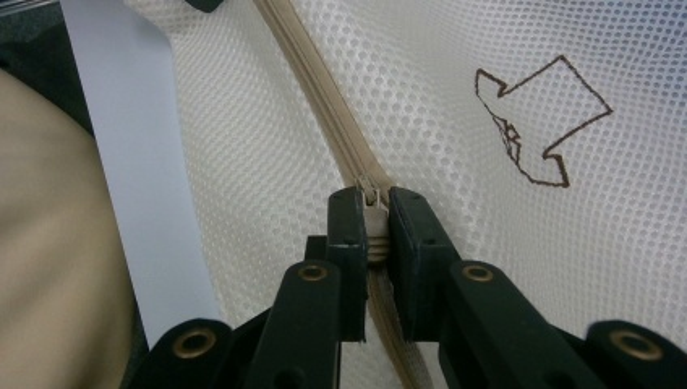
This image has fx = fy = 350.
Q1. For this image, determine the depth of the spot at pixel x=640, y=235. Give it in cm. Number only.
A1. 14.6

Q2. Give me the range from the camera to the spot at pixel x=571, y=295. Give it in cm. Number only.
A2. 13.2

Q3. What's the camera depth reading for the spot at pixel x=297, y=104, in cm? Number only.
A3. 12.4

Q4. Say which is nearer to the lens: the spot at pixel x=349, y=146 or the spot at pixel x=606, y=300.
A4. spot at pixel x=349, y=146

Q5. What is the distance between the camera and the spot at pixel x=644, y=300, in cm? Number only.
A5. 13.5

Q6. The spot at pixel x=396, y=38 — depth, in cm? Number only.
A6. 12.6

